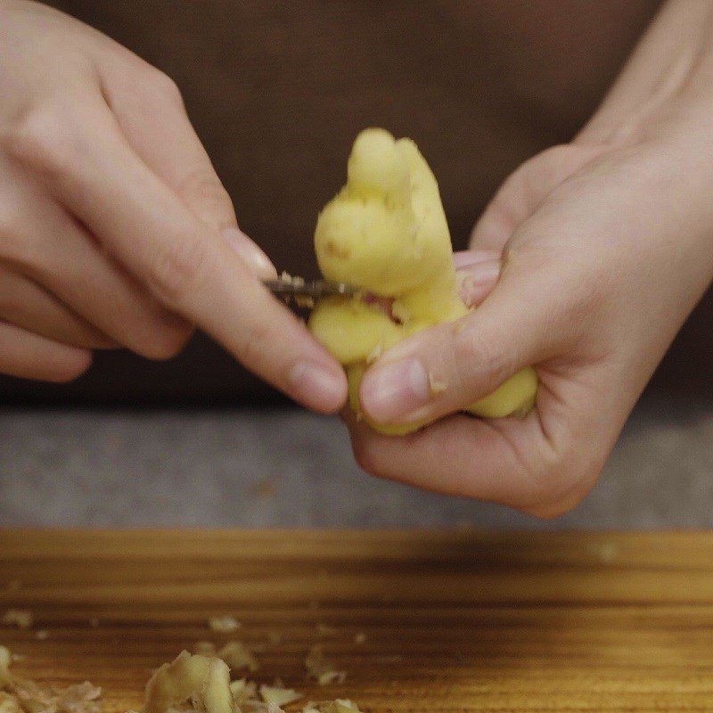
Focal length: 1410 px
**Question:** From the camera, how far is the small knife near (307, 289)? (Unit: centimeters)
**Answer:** 36.7 centimeters

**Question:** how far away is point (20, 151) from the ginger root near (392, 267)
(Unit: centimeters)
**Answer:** 10.4 centimeters

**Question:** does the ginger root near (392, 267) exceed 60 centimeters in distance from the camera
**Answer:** No

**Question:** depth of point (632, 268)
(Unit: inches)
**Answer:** 16.2 inches

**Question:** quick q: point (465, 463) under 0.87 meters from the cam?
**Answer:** Yes

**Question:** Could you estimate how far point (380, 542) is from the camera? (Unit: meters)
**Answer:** 0.501 meters

